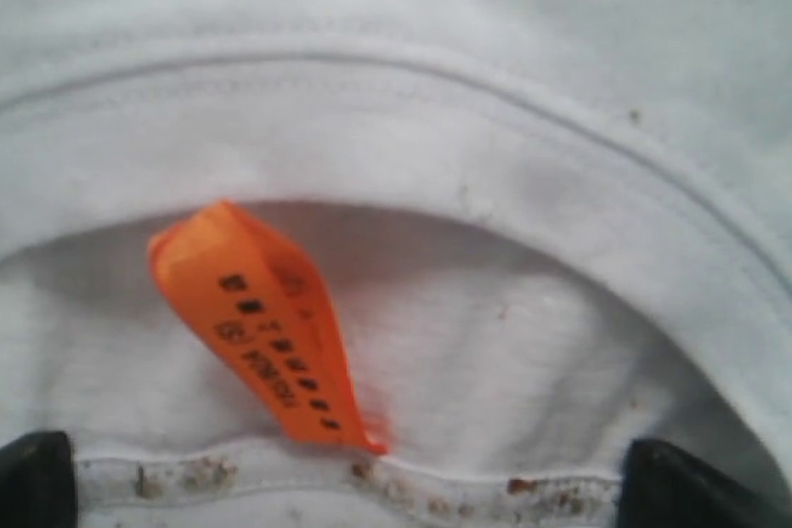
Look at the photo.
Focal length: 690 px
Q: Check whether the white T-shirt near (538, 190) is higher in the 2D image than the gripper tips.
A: Yes.
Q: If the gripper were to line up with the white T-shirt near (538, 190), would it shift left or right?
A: Right.
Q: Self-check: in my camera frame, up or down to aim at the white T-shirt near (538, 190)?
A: Up.
